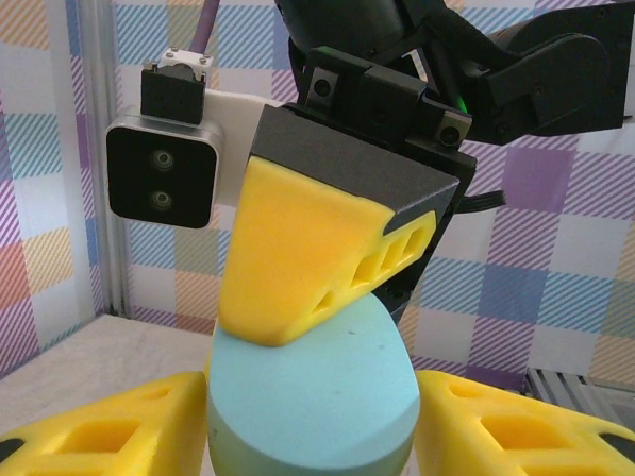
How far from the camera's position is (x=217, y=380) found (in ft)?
0.240

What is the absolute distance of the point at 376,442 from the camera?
67 millimetres

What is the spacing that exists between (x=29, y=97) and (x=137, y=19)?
0.685 ft

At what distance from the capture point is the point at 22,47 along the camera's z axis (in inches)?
21.71

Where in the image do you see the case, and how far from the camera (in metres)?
[322, 390], 0.074 metres

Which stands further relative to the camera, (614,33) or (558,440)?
(614,33)

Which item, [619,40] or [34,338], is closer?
[619,40]

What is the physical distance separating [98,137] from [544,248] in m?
0.727

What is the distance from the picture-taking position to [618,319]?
62.3 centimetres

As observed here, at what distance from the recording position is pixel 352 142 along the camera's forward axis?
112mm

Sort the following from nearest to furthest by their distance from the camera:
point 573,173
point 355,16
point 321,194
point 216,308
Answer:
point 321,194
point 355,16
point 573,173
point 216,308

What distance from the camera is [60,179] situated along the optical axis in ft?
2.097

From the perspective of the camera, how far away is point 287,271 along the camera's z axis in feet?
0.273

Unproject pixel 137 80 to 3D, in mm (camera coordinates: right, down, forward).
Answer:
(-298, -262, 678)

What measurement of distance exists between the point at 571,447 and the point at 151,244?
77.5 cm

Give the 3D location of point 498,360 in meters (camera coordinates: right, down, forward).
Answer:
(0.290, 0.197, 0.675)

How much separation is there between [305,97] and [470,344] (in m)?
0.632

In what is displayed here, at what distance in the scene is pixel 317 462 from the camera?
6.3cm
